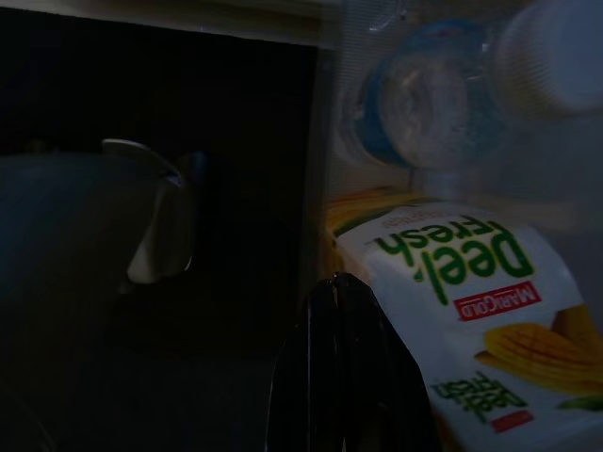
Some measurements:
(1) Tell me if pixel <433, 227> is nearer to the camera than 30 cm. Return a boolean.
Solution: True
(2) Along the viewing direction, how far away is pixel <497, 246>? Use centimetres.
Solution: 11.7 cm.
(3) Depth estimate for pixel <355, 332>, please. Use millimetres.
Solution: 74 mm.
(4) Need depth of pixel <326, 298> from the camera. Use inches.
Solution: 3.5 in.
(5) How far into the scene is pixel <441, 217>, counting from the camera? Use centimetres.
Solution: 13.1 cm.
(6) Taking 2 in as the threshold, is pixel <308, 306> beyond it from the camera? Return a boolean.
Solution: True
